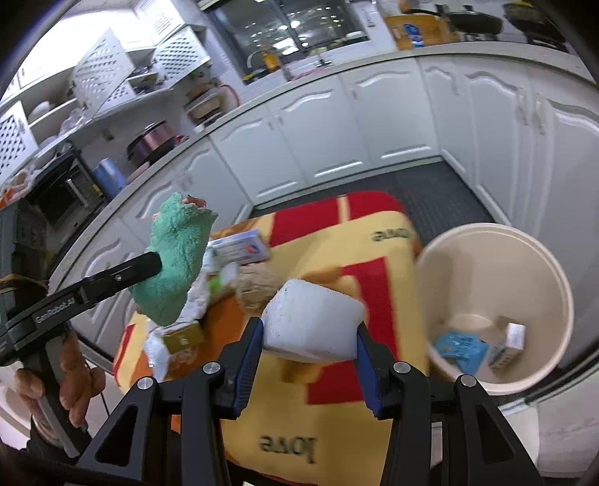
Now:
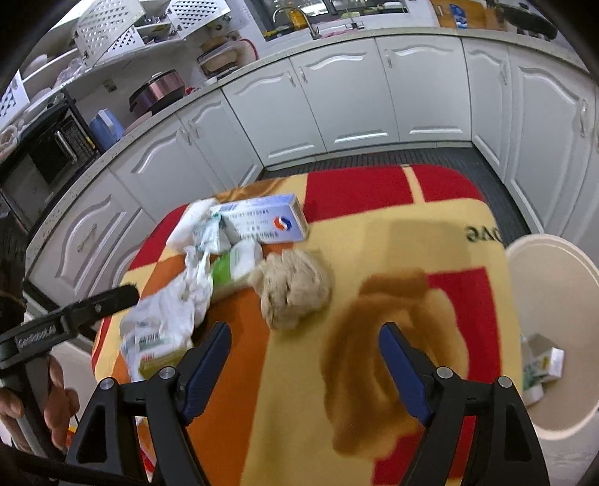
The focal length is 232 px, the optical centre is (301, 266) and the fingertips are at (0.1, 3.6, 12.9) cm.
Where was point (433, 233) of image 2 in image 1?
[350, 240]
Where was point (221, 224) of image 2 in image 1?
[213, 254]
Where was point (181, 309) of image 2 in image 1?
[189, 306]
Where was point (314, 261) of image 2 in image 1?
[271, 270]
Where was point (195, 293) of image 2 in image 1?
[198, 298]
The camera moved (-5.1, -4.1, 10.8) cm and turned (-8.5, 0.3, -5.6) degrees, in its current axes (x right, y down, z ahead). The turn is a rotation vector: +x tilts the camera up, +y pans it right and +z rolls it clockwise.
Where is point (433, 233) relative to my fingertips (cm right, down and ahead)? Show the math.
Same point in image 1: (350, 240)
Lens distortion: too large to triangulate
Estimated depth: about 18.3 cm
Right of the camera: about 11.9 cm
Down from the camera: about -3.0 cm
Offset = (right, down, depth) - fingertips = (11.9, -3.0, 18.3) - (0.1, 3.6, 12.9) = (11.8, -6.6, 5.4) cm
Is that point where the fingertips would close? no
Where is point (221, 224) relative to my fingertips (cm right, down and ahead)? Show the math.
Same point in image 1: (213, 254)
Lens distortion: too large to triangulate
Estimated depth: about 24.6 cm
Right of the camera: about -9.0 cm
Down from the camera: about -4.7 cm
Offset = (right, down, depth) - fingertips = (-9.0, -4.7, 24.6) - (0.1, 3.6, 12.9) = (-9.1, -8.3, 11.7) cm
Is that point where the fingertips would close? no
